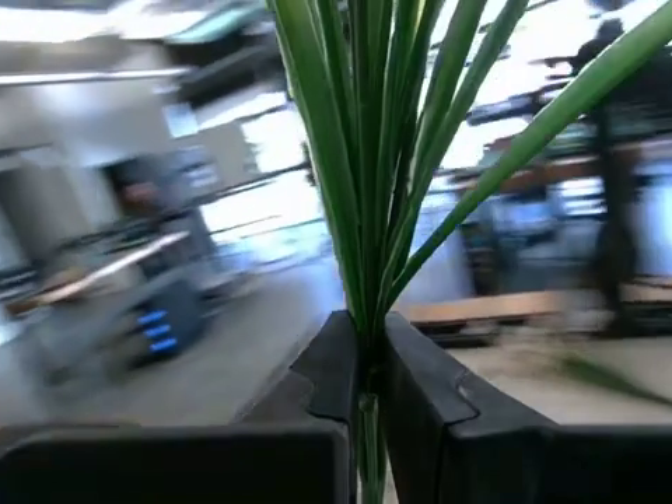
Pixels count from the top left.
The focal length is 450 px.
From where the camera stands, is the spot at (x=465, y=405) or the spot at (x=639, y=398) closer? Tell me briefly.
Closer: the spot at (x=465, y=405)
From where the camera stands, is the spot at (x=457, y=420) or the spot at (x=32, y=415) closer? Tell me briefly.
Closer: the spot at (x=457, y=420)
From where the camera stands, is the spot at (x=206, y=125) or the spot at (x=387, y=395) closer? Tell me briefly.
Closer: the spot at (x=387, y=395)
From the camera, how far is the spot at (x=14, y=23)? Give it in inches. Tell me briefly.
Approximately 136 inches.
